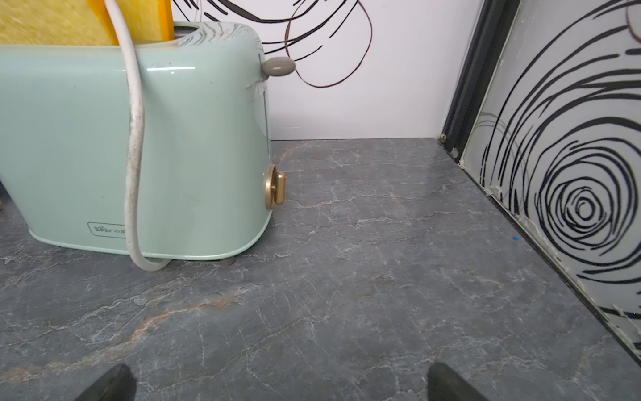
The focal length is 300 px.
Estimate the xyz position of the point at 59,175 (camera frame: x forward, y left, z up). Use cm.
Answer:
(19.6, 19.3, 1.7)

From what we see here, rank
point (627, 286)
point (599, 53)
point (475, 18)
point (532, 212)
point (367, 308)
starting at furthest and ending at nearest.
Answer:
point (475, 18) → point (532, 212) → point (599, 53) → point (627, 286) → point (367, 308)

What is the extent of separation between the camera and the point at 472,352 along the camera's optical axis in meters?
0.22

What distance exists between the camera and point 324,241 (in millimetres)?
294

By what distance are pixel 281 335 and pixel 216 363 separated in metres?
0.05

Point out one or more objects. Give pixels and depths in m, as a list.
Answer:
- toaster [69, 144]: 0.183 m

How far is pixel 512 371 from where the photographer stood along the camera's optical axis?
21.4cm

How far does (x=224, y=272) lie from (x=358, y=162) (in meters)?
0.24

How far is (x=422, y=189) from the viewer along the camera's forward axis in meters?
0.38

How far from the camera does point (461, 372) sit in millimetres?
210

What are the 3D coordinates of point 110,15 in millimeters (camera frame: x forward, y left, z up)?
(164, 125, 103)

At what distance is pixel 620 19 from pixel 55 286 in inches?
21.28

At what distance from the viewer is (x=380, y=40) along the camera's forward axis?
444mm

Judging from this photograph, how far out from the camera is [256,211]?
24.6 centimetres

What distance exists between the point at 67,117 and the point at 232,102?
10.8 centimetres

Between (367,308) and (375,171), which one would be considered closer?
(367,308)

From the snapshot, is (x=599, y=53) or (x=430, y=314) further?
(x=599, y=53)

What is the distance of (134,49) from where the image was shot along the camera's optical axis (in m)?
0.16
